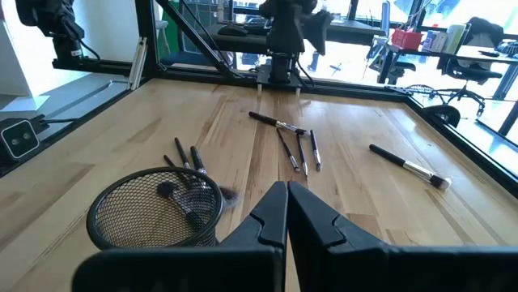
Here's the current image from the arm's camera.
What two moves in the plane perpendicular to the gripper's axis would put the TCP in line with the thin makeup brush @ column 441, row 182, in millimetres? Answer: right by 259 and down by 136
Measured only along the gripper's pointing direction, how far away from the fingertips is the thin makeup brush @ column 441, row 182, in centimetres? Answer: 25.3
